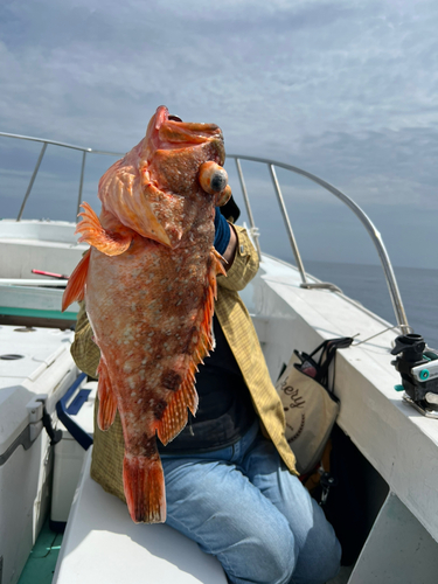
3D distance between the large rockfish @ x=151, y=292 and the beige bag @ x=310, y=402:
547mm
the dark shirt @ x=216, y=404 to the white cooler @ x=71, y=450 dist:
430mm
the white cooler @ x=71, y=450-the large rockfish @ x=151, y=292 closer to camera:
the large rockfish
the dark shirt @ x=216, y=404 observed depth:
1029mm
